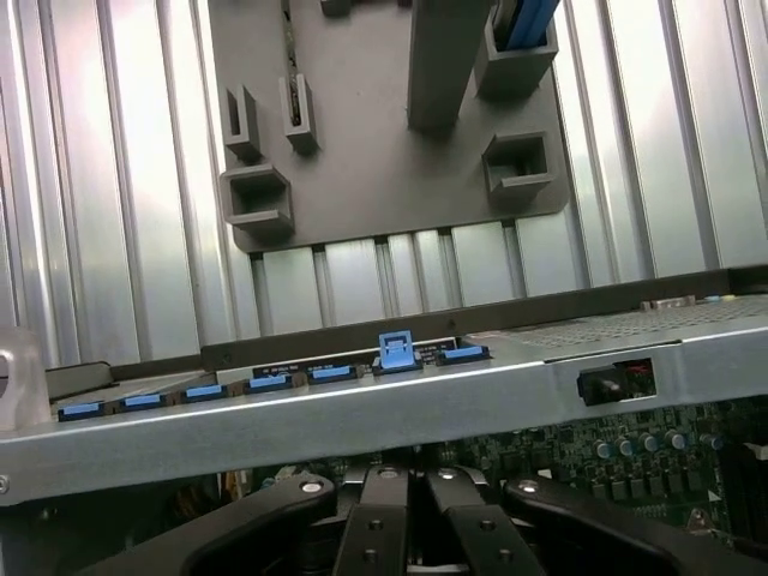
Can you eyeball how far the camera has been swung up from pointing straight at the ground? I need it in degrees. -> 5 deg
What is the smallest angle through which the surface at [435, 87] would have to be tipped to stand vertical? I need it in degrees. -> 4 deg
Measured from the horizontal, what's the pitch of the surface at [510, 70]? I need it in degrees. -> 87 deg
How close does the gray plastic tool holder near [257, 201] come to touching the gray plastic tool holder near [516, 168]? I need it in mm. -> 114 mm
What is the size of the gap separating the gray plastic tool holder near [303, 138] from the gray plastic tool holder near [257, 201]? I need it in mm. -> 21 mm
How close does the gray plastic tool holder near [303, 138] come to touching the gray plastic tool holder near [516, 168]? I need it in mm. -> 100 mm
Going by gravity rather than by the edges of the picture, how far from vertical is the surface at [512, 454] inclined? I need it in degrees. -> 87 deg
